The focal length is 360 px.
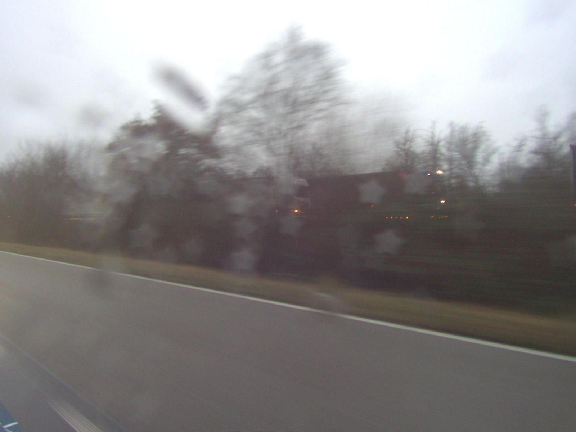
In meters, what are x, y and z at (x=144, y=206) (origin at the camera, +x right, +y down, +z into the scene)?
(-7.82, -0.53, 19.14)

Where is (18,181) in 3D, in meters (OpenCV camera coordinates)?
(-25.34, -3.13, 32.22)

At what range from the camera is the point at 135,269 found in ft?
35.0

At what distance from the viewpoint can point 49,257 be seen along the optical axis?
47.9 feet

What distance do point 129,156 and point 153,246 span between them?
8.47 m

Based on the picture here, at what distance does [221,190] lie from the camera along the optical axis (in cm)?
1831

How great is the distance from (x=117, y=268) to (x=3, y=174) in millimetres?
35179

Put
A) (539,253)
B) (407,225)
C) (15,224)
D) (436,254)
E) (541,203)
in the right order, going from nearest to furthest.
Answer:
(539,253)
(436,254)
(541,203)
(407,225)
(15,224)

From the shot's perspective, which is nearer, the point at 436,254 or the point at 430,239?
the point at 436,254

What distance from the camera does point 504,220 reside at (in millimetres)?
8589

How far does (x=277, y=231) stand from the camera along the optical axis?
14840 millimetres

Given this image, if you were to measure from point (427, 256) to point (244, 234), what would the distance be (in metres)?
7.74

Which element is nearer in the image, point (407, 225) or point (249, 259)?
point (407, 225)

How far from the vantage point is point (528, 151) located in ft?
69.0

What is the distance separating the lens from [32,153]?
1161 inches

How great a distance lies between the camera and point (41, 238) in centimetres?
2729

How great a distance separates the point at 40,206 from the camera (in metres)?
32.2

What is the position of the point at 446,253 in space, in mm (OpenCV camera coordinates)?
(3646, 833, 8532)

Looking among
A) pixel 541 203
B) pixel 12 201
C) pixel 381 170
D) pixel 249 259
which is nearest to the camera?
pixel 541 203

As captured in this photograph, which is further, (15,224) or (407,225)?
(15,224)

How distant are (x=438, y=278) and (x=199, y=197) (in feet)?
45.8

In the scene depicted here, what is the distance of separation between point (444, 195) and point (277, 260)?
21.3 ft

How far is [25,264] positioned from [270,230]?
896 centimetres
